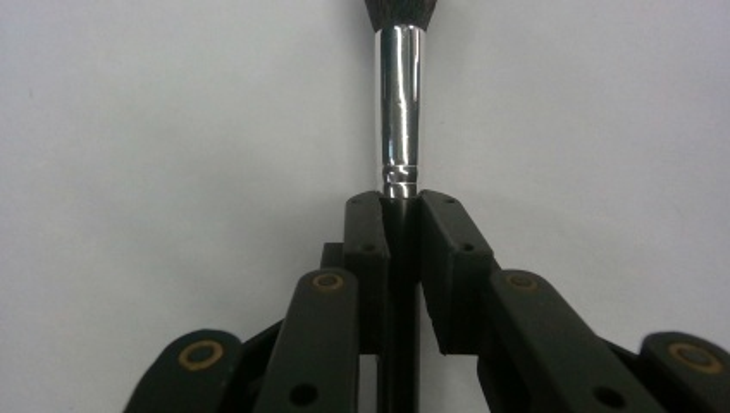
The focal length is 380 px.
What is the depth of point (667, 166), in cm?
11.3
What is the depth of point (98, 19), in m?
0.130
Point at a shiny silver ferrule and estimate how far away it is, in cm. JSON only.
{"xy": [398, 38], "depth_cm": 9.1}
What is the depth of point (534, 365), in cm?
5.1
